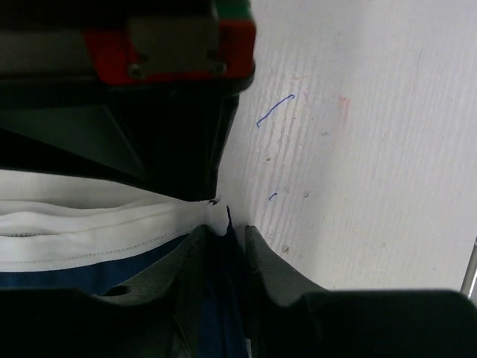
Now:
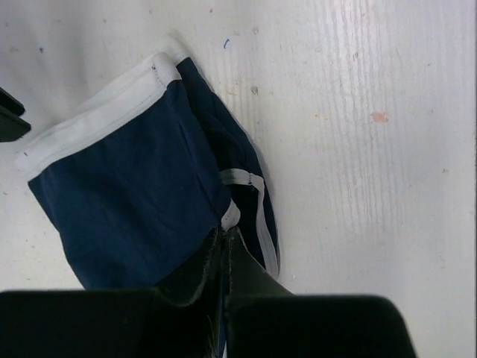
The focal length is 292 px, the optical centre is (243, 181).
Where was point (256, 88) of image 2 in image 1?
[287, 247]
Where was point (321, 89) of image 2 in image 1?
[345, 265]
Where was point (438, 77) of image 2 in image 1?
[436, 281]
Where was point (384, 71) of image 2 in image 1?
[399, 265]
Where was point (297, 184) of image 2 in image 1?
hidden
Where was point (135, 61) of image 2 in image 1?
hidden
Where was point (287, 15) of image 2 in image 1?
[338, 191]
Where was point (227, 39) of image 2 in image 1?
[275, 193]
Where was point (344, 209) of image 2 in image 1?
out of view
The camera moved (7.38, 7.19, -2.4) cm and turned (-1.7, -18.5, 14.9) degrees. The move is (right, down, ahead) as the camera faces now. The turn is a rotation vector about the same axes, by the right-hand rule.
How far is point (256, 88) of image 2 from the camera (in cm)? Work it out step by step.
Match in image 1: (287, 247)
Lens distortion: small
Without the rotation = (287, 247) rotated by (1.7, 18.5, -14.9) degrees = (408, 217)
Disparity in x = 408 - 256 = 152 px
Pixels from centre = 408 - 243 = 165 px
Depth = (focal length · move right - pixels from centre · move ahead) / disparity = (292 · 7.38 - 165 · (-2.4)) / 152 = (2154.96 - (-396)) / 152 = 2550.96 / 152 = 16.8 cm
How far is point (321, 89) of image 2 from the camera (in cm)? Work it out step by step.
Match in image 1: (345, 265)
Lens distortion: small
Without the rotation = (345, 265) rotated by (1.7, 18.5, -14.9) degrees = (489, 223)
Disparity in x = 489 - 321 = 168 px
Pixels from centre = 489 - 243 = 246 px
Depth = (focal length · move right - pixels from centre · move ahead) / disparity = (292 · 7.38 - 246 · (-2.4)) / 168 = (2154.96 - (-590.4)) / 168 = 2745.36 / 168 = 16.3 cm
